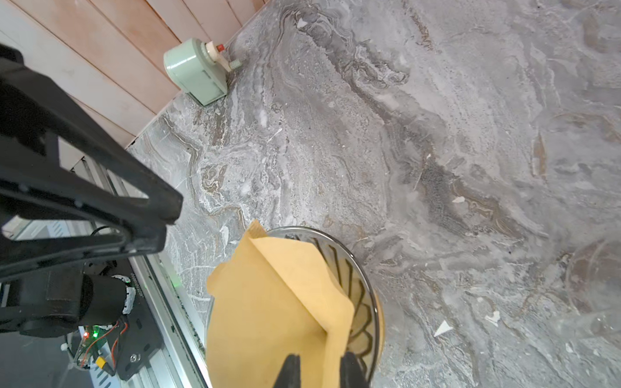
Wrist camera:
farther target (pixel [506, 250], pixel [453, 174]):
Pixel [453, 174]
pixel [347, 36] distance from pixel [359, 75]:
0.080 m
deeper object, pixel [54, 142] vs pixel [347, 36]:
Pixel [347, 36]
